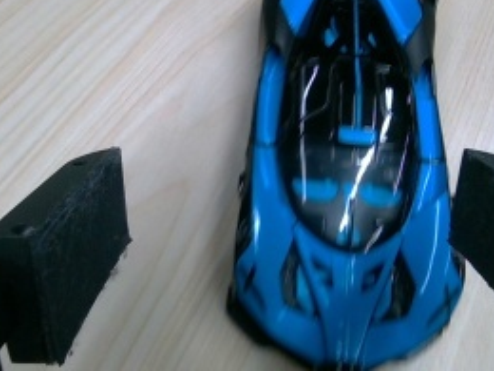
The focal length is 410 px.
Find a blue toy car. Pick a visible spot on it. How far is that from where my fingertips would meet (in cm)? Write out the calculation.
Where the fingertips would meet: at (287, 170), depth: about 11.4 cm
Blue toy car: at (346, 288), depth: about 11.8 cm
Ahead = object depth - fingertip depth = 11.8 - 11.4 = 0.4 cm
Right of the fingertips: about 1.7 cm
Down from the fingertips: about 3.4 cm
Distance = sqrt(ahead^2 + right^2 + down^2) = sqrt(0.4^2 + 1.7^2 + 3.4^2) = 3.8 cm
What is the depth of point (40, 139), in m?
0.158
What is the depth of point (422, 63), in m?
0.146
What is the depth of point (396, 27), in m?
0.150
